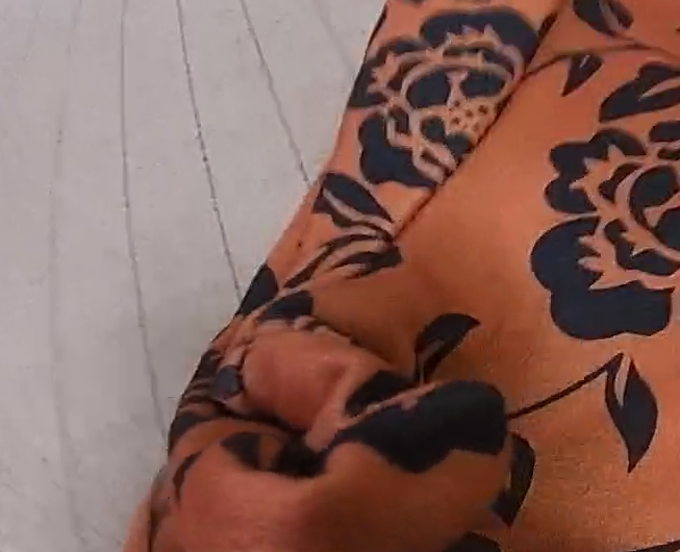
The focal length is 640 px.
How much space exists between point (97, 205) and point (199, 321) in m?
0.081

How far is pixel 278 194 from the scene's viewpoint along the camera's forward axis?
23.1 cm

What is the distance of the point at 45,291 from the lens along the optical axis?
22.5 cm

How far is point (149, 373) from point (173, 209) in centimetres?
7.0

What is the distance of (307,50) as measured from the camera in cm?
28.8

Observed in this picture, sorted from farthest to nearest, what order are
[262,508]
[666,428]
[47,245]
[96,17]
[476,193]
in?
[96,17], [47,245], [476,193], [666,428], [262,508]

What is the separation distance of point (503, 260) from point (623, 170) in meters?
0.044

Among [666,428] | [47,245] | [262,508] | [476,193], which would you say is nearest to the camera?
[262,508]

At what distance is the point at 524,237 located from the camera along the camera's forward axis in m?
0.156

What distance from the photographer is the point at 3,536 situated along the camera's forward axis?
0.553 feet

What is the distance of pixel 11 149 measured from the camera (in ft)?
0.945

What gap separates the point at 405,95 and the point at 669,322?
10.3cm

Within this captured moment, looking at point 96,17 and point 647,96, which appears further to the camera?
point 96,17

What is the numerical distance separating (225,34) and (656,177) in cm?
23.2

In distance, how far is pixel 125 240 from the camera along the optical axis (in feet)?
0.762

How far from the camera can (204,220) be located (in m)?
0.231

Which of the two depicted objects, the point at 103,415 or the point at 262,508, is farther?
the point at 103,415

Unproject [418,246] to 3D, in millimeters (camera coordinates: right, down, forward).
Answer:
(20, -8, 164)

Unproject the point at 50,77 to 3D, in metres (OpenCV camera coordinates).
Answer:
(-0.164, -0.113, 0.324)

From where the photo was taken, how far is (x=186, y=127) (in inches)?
10.51

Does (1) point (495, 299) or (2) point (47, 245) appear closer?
(1) point (495, 299)

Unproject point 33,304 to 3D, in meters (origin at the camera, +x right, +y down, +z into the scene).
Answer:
(-0.116, 0.010, 0.222)

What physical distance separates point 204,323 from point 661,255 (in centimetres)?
13.8
